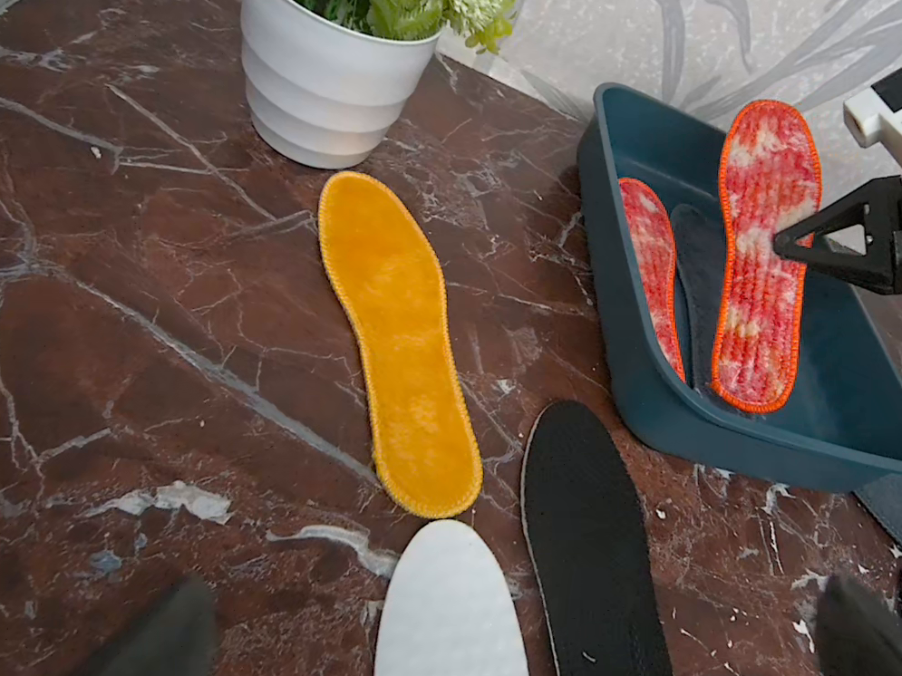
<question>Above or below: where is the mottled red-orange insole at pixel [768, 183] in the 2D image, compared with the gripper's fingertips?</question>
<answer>above</answer>
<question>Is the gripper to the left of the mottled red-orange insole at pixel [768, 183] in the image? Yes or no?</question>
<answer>yes</answer>
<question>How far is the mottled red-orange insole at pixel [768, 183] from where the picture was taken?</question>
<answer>46.9 cm</answer>
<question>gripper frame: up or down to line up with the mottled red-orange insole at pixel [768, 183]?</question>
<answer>down</answer>
